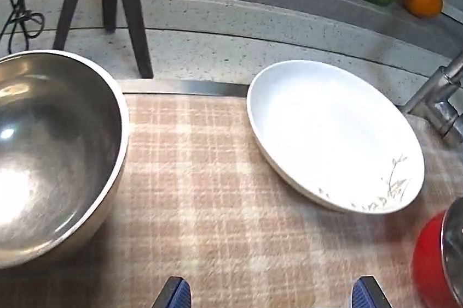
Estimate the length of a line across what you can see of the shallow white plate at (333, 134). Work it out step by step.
True size ≈ 18.0 cm
Edges: (256, 76), (413, 201)
Size in pixels = √((413 - 256)² + (201 - 76)²) = 201 px
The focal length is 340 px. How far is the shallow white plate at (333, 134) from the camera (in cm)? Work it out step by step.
Distance from the camera = focal length · true size / size in pixels = 340 · 18.0 / 201 = 30.4 cm
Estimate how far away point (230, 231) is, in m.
0.239
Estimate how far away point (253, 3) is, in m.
0.371
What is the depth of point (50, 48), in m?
0.297
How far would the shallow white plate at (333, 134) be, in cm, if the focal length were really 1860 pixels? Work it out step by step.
Distance from the camera = focal length · true size / size in pixels = 1860 · 18.0 / 201 = 166.6 cm
